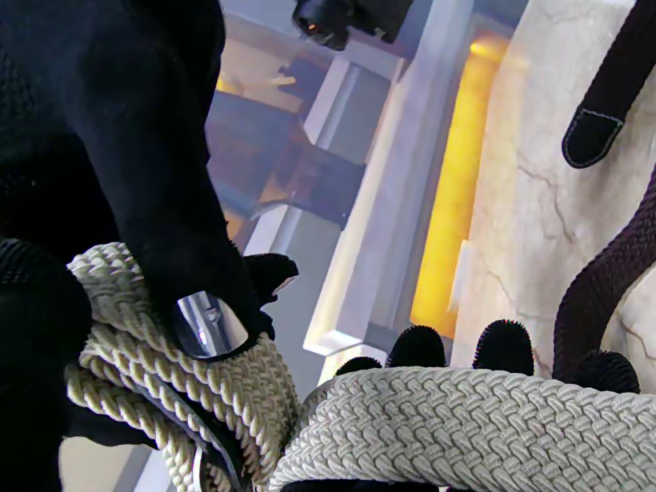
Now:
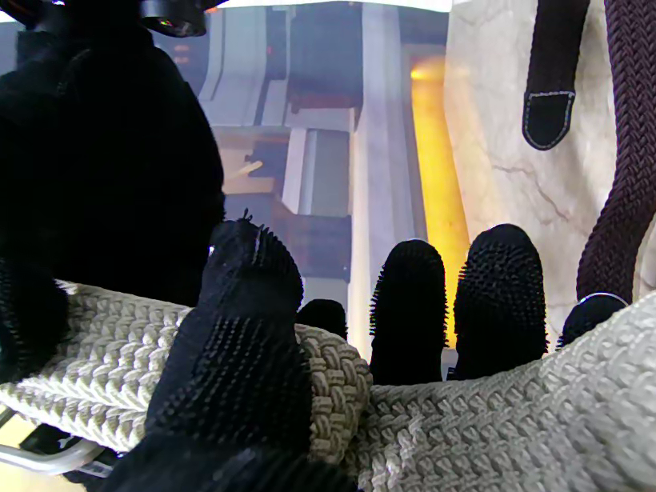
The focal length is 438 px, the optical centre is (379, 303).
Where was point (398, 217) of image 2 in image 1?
[411, 184]
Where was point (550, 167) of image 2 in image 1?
[574, 186]
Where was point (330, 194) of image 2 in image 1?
[352, 137]
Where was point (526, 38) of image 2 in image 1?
[598, 52]
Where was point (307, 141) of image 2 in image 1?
[347, 75]
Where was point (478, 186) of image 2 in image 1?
[497, 181]
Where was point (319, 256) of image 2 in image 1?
[323, 194]
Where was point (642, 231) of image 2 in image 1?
[634, 277]
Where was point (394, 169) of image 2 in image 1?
[422, 134]
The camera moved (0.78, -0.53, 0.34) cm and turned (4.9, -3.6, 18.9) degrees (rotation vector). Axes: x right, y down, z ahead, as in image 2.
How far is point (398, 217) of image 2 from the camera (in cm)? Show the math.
In image 1: (411, 184)
Lens distortion: small
Corrected for the turn = (411, 184) rotated by (-4.9, 3.6, -18.9) degrees = (404, 214)
Parallax in x = 404 - 398 = 6 px, too small to triangulate
Estimated depth ~ 65.2 cm
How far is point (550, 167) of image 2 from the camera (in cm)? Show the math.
In image 1: (574, 186)
Lens distortion: small
Corrected for the turn = (574, 186) rotated by (-4.9, 3.6, -18.9) degrees = (559, 161)
Parallax in x = 559 - 550 = 9 px, too small to triangulate
Estimated depth ~ 33.9 cm
